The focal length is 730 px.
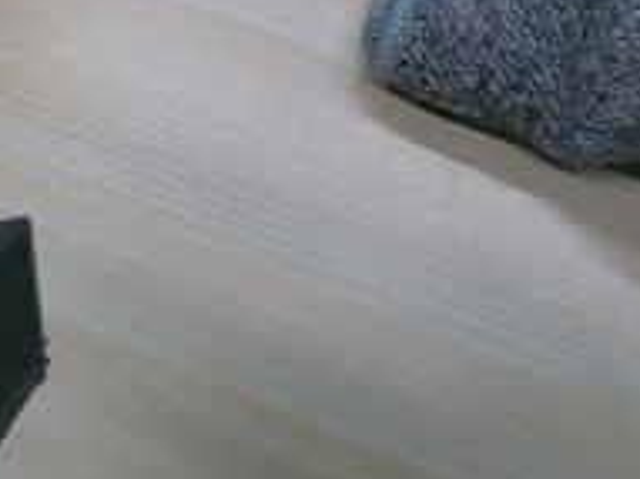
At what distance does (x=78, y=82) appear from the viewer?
0.165m

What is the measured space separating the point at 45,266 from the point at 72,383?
0.98 inches

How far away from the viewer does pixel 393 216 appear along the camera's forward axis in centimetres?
15.7

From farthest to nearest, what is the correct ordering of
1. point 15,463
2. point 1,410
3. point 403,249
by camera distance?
point 403,249
point 15,463
point 1,410

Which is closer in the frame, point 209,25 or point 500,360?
point 500,360

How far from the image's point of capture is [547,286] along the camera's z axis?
0.153 m

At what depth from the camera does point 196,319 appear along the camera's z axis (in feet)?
0.481

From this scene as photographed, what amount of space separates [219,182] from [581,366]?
0.084 metres

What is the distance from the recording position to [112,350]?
0.470ft

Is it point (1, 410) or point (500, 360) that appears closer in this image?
point (1, 410)

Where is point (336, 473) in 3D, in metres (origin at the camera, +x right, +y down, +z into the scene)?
(0.003, 0.043, 0.138)

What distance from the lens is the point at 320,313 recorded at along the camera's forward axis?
0.149 meters

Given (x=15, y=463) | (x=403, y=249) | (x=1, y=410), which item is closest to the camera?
(x=1, y=410)

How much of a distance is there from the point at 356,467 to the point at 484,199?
63 mm

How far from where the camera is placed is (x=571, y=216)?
0.160 m

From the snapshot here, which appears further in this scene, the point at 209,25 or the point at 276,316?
the point at 209,25

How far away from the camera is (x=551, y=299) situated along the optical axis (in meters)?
0.153

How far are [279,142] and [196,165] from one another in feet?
0.063

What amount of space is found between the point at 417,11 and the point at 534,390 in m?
0.082

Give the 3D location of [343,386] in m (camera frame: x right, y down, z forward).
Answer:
(0.004, 0.028, 0.144)

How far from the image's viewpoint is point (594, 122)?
0.494 ft

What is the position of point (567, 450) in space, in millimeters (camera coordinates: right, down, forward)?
(47, 40, 142)

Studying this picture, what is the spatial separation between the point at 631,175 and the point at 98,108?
12.1 cm
